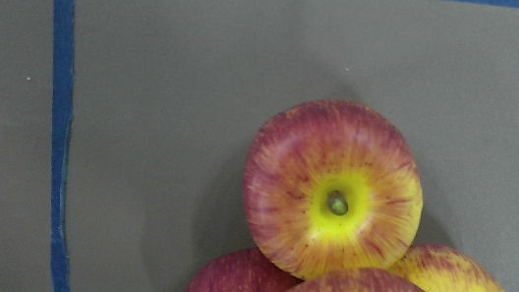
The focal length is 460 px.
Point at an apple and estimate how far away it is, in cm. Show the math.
Location: (332, 193)
Endpoints: (244, 199), (417, 174)
Span in the image = √((417 − 244)² + (199 − 174)²) = 175 px
Real span ≈ 6.2 cm
Depth = focal length × real span ÷ span in the image = 460 × 6.2 ÷ 175 = 16.3 cm
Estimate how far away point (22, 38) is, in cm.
20.9
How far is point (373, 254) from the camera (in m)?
0.16
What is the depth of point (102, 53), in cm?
21.0
